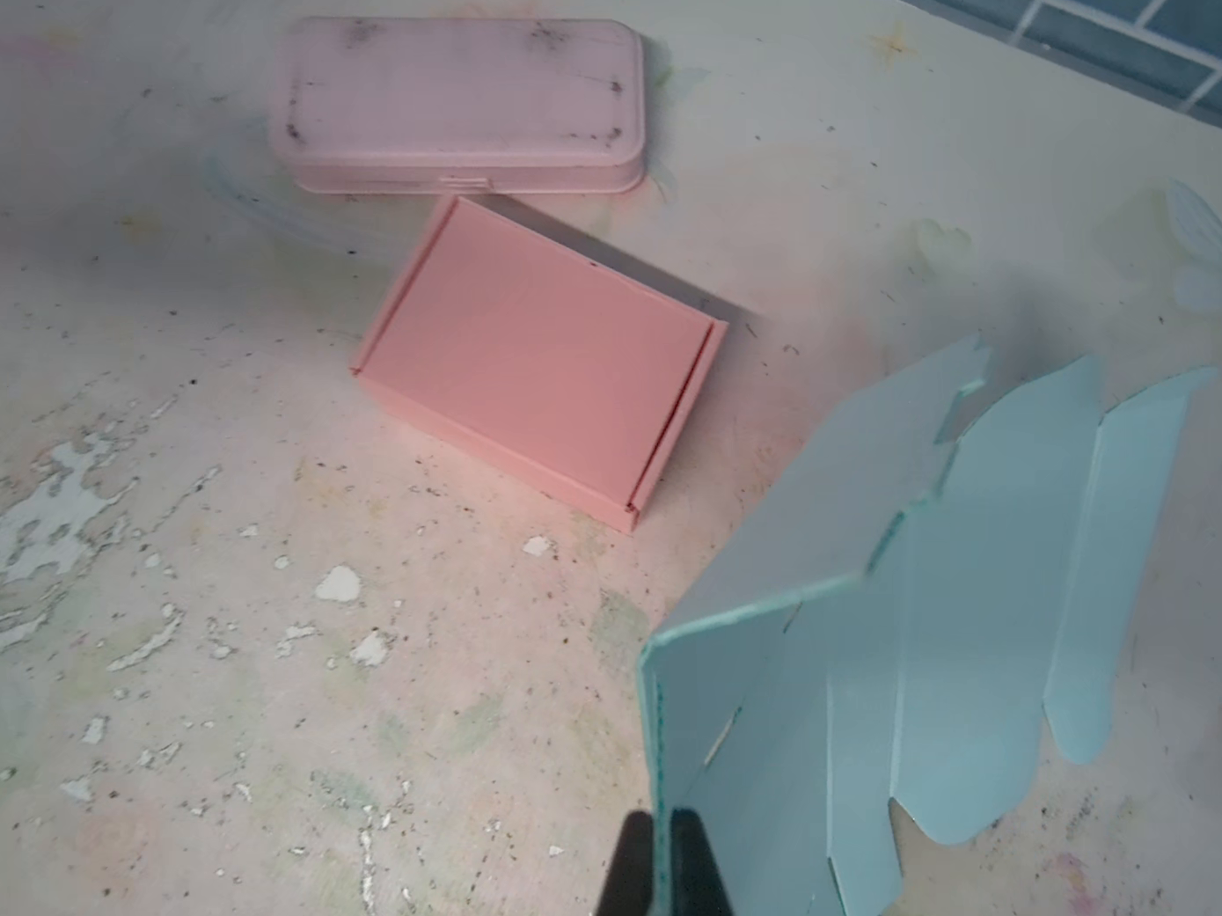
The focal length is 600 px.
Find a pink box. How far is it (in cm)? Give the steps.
Position in the image: (526, 355)
Edge pixels: (391, 291), (680, 430)
Size in the image = √((680 − 391)² + (430 − 291)²) = 321 px
True size ≈ 15.7 cm
Distance = focal length × true size ÷ size in the image = 600 × 15.7 ÷ 321 = 29.3 cm
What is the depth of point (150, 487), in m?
0.311
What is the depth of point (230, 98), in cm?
36.0
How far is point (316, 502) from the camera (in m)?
0.313
